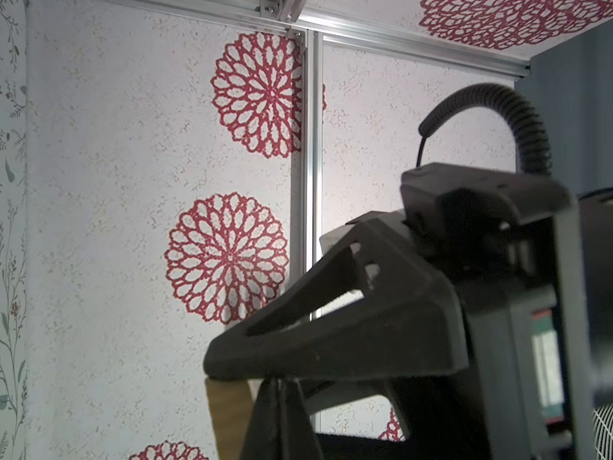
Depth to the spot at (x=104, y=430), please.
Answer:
45.6 cm, roughly.
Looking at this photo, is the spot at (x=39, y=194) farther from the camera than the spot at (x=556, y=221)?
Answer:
yes
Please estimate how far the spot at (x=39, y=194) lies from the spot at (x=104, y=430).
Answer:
Straight line: 34.5 cm.
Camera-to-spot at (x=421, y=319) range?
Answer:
It's 7.5 cm away.
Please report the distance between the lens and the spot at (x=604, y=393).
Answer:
It's 9.1 cm away.
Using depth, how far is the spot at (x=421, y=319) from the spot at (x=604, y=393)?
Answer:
Straight line: 6.0 cm.
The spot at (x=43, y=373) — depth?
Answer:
41.8 cm.
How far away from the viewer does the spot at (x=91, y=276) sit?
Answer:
That's 44.0 cm.
